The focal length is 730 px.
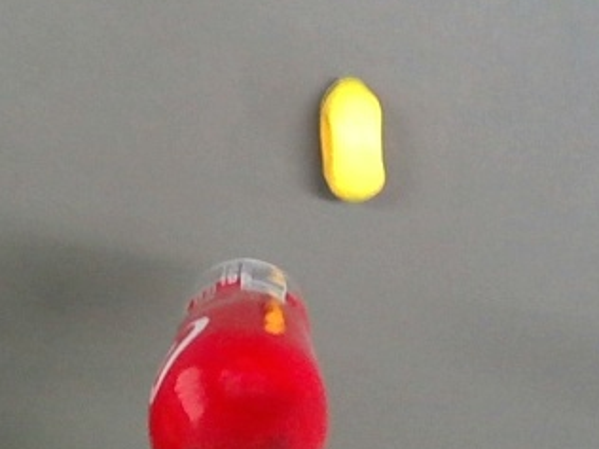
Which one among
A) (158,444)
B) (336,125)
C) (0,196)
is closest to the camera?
(158,444)

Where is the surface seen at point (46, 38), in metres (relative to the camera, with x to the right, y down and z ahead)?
(-0.181, -0.133, 0.517)

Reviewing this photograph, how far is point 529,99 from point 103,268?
35.1cm

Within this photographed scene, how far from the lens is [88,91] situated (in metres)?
0.529

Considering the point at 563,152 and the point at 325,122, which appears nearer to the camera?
the point at 325,122

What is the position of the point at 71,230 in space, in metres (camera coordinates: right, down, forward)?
(-0.176, 0.004, 0.554)

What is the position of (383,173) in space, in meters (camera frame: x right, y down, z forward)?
(0.059, -0.036, 0.520)

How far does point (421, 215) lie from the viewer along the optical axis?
22.74 inches

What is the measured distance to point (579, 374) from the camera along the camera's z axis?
62.7cm

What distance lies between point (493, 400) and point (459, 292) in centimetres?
10.6

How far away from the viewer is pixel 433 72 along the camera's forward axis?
55.1 centimetres

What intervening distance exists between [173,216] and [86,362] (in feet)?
0.468

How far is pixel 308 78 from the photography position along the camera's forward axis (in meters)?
0.542

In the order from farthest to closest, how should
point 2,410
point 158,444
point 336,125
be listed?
1. point 2,410
2. point 336,125
3. point 158,444

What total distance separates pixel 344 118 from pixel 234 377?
0.353m

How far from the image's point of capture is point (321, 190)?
56.5 cm

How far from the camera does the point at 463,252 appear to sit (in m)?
0.589

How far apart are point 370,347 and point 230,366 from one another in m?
0.438

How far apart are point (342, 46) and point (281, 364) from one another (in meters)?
0.397

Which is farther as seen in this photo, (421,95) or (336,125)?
(421,95)

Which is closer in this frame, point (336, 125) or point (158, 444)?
point (158, 444)

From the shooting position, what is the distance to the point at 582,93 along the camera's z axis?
1.856 feet

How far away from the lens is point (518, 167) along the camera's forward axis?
57.5 centimetres
